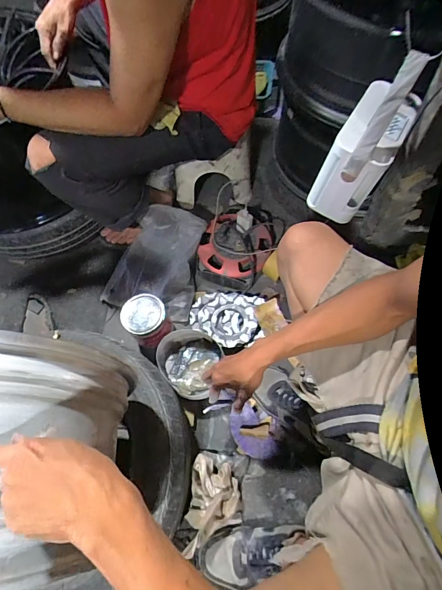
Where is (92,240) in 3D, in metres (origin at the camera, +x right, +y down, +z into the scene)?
(-0.393, -0.167, 1.033)

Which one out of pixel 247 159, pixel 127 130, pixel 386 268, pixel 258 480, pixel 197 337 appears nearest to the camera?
pixel 386 268

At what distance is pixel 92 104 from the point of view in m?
0.593

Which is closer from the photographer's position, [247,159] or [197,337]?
[197,337]

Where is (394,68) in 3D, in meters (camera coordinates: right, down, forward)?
(0.370, -0.484, 0.724)

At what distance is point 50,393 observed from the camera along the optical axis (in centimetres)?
41.1

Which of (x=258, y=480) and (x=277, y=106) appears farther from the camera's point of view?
(x=277, y=106)

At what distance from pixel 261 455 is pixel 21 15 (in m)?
1.198

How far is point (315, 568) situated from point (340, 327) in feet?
0.984

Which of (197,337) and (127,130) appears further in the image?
(197,337)

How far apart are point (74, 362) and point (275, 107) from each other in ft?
3.781

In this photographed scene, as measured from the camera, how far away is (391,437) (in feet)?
1.428

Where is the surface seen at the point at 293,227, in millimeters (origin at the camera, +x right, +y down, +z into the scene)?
(127, -117, 588)

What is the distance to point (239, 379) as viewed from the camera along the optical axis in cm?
57.6

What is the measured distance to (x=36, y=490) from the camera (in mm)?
285

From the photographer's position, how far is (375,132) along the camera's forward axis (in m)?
0.519

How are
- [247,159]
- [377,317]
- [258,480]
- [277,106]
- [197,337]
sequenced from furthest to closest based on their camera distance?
[277,106], [247,159], [197,337], [258,480], [377,317]

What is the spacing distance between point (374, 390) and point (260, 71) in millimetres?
1199

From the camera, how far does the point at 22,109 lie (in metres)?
0.603

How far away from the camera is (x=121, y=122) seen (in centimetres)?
62.3

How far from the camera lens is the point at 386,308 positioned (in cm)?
47.6

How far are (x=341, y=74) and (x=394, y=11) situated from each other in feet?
0.446

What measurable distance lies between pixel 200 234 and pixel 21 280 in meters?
0.557
